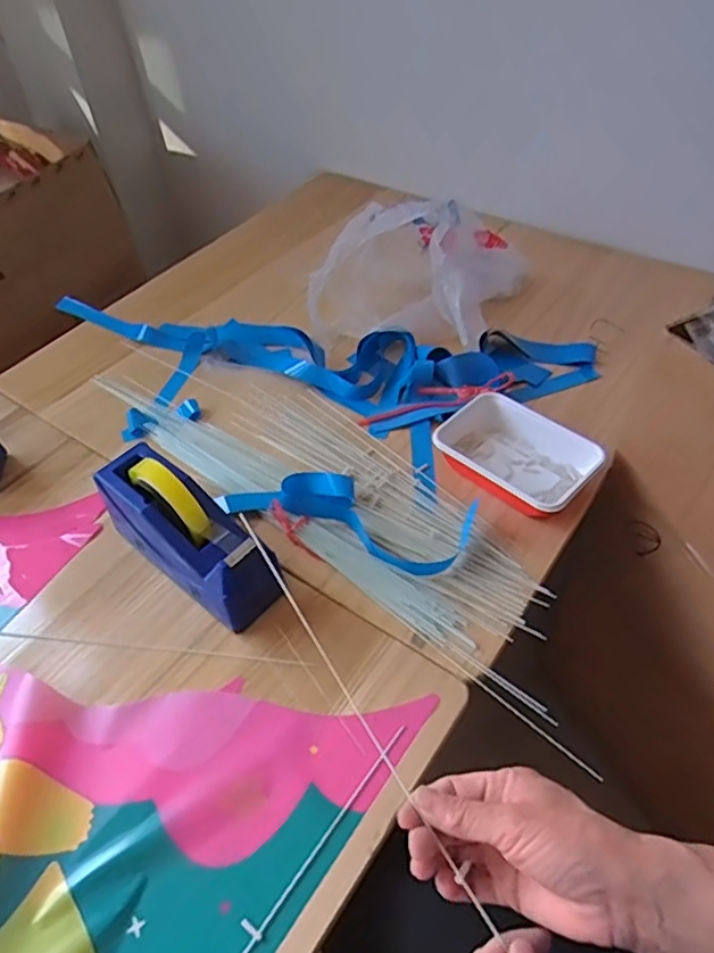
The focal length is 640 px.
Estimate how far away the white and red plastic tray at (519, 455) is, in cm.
72.6
